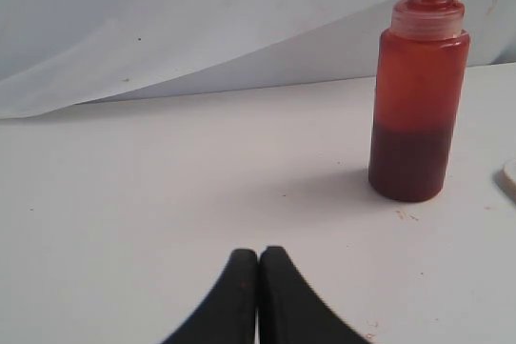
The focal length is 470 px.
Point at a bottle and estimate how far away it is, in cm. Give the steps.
Position in the image: (417, 111)
Edge pixels: (376, 76), (460, 92)
Apparent size = sqrt((460 - 376)^2 + (92 - 76)^2) = 86 px
True size ≈ 7.2 cm
Depth = focal length * true size / apparent size = 470 * 7.2 / 86 = 39.3 cm
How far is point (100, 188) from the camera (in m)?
0.508
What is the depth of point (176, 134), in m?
0.603
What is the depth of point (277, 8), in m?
0.623
